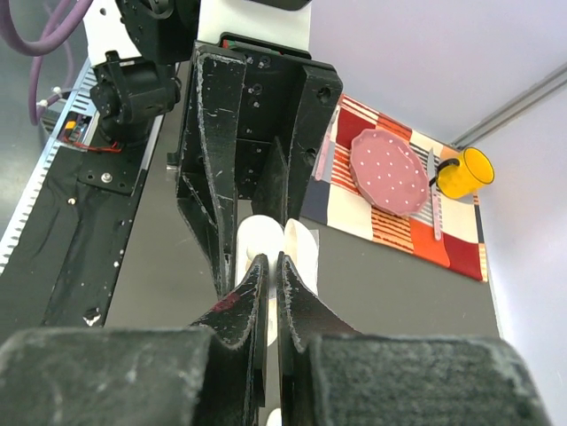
**between the surface at (535, 326) and the surface at (307, 104) which is further from camera**
the surface at (535, 326)

**From this vantage point, how far off is the surface at (548, 90)?**
73 cm

**If I'm looking through this camera, how far away is the surface at (48, 81)?**
49 cm

